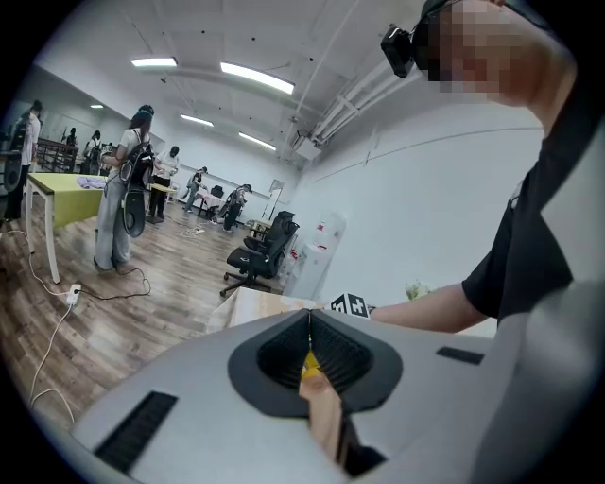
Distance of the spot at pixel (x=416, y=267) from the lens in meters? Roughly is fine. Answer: 0.8
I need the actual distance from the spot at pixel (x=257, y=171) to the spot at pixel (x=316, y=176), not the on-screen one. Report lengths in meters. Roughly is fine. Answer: 2.9
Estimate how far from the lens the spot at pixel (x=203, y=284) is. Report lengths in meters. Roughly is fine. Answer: 1.5
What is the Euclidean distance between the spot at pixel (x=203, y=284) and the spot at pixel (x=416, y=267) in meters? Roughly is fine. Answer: 2.1
